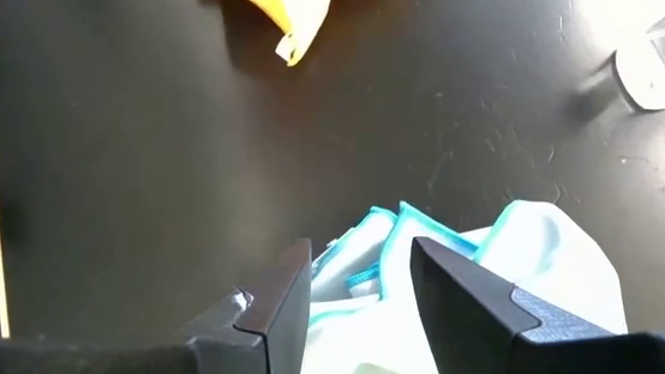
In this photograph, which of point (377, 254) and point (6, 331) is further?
point (6, 331)

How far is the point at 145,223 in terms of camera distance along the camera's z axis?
322mm

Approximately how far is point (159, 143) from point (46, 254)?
0.12 metres

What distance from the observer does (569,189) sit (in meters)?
0.35

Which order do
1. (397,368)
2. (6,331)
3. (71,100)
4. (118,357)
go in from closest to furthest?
(118,357) < (397,368) < (6,331) < (71,100)

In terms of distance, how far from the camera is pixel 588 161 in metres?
0.36

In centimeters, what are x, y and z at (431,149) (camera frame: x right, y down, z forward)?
(8.9, -3.4, 35.2)

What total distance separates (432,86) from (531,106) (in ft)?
0.31

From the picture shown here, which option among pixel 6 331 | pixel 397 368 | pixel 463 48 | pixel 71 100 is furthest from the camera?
pixel 463 48

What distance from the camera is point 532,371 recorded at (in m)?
0.06

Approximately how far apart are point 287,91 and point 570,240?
0.820ft

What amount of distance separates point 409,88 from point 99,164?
0.28 metres

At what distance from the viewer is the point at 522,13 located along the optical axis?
389mm

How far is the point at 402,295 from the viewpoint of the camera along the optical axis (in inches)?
8.74

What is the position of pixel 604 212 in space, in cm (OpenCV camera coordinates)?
(24.7, 2.3, 35.1)

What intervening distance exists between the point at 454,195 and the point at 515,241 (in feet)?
0.36

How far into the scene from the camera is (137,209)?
32.4 centimetres

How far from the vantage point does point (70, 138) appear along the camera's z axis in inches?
13.09

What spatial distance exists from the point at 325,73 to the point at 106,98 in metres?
0.19

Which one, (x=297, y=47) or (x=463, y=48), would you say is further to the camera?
(x=463, y=48)

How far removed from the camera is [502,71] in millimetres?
374

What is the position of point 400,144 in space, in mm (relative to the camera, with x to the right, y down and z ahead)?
(61, -38, 351)

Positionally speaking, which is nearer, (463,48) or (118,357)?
(118,357)
